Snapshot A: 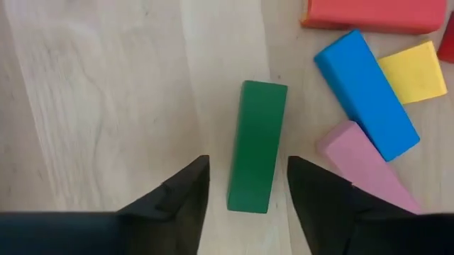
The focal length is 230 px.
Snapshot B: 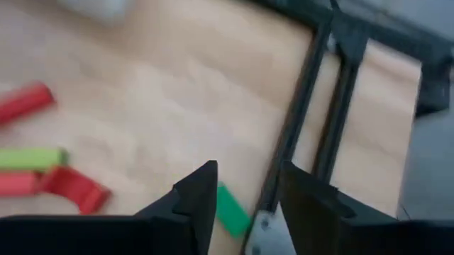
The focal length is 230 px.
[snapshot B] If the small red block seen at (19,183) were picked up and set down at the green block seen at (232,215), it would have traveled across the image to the right.
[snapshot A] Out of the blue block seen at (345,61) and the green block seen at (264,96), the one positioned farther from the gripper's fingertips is the blue block.
